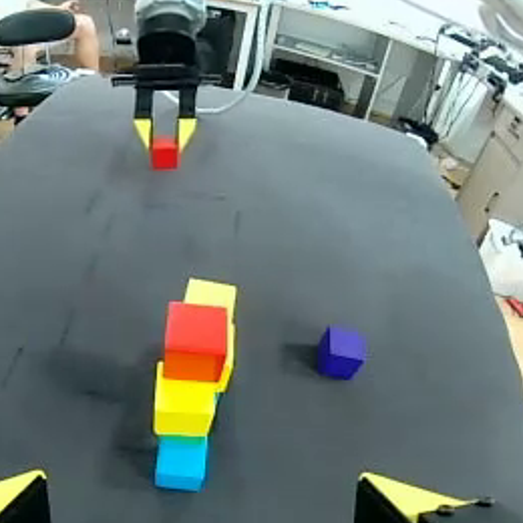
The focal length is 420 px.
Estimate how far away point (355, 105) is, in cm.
252.2
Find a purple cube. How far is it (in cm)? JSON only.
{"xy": [338, 357], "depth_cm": 32.4}
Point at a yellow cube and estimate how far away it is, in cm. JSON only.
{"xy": [184, 401], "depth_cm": 21.6}
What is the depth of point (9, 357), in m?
0.319
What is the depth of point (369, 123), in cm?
70.2
